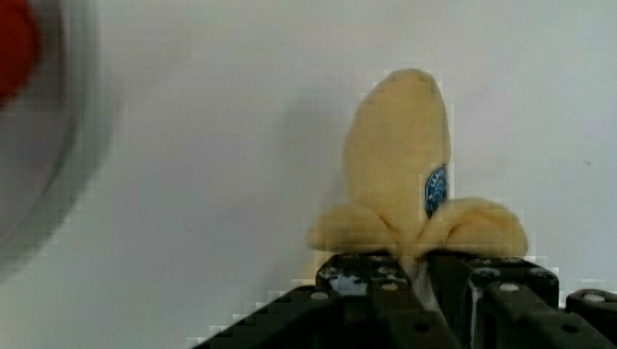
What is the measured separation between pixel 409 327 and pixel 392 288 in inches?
0.99

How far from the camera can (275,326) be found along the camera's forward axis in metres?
0.10

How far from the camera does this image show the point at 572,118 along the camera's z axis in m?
0.20

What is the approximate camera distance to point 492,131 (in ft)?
0.67

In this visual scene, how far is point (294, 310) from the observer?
0.337 feet

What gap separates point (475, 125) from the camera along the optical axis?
0.21 metres

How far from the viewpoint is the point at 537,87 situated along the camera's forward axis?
206mm

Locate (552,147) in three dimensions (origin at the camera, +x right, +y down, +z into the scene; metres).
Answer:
(0.108, -0.010, 0.205)

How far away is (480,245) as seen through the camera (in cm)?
15.6

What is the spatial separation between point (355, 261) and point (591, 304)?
6.1 cm

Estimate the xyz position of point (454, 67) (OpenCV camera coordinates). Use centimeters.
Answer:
(6.5, -4.7, 20.9)

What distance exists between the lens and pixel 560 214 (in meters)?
0.20

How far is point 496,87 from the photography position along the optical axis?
207 millimetres

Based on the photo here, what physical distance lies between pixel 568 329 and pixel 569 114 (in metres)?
0.15

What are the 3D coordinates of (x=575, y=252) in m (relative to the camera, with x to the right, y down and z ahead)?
(0.118, 0.038, 0.204)
